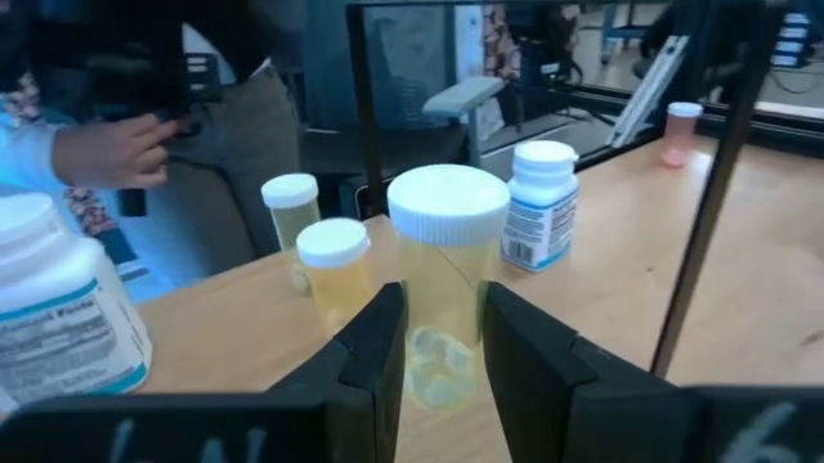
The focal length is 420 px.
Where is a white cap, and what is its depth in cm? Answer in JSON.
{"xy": [447, 197], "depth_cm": 8.6}
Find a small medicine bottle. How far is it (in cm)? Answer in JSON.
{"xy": [332, 242], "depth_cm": 15.5}
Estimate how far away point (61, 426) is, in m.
0.03
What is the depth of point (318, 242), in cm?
15.6
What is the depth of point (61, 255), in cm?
14.8
